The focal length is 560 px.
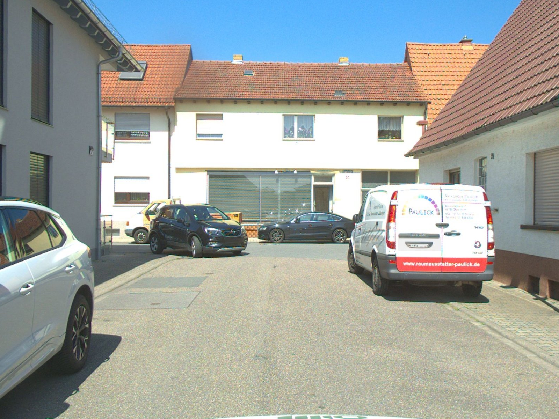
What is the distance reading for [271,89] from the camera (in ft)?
94.5

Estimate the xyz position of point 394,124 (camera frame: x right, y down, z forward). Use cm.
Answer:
(585, -410, 2840)

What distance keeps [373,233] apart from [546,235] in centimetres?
304

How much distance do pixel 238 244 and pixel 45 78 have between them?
7.63 metres

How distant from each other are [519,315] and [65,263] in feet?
20.9

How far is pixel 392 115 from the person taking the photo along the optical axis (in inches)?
1099

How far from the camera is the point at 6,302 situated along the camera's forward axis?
3700 mm

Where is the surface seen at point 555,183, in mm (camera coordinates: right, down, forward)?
(4898, -434, 9906)

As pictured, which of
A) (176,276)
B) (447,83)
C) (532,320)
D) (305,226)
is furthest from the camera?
(447,83)

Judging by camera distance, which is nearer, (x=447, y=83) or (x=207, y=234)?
(x=207, y=234)

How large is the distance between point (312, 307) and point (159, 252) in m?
12.0

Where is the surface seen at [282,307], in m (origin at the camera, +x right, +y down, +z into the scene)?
(0.05, 1.40, 8.42)

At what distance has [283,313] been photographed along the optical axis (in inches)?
314

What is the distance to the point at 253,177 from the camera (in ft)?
92.4

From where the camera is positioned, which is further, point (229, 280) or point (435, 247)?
point (229, 280)

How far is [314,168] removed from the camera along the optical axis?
27803mm

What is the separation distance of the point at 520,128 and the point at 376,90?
1829 centimetres

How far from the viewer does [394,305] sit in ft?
29.0

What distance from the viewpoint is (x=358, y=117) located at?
27.9 m

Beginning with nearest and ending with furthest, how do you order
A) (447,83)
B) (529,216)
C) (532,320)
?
(532,320)
(529,216)
(447,83)

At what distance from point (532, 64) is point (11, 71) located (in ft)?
34.3

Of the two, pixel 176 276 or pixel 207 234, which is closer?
pixel 176 276

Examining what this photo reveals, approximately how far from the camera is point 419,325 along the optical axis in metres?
7.35
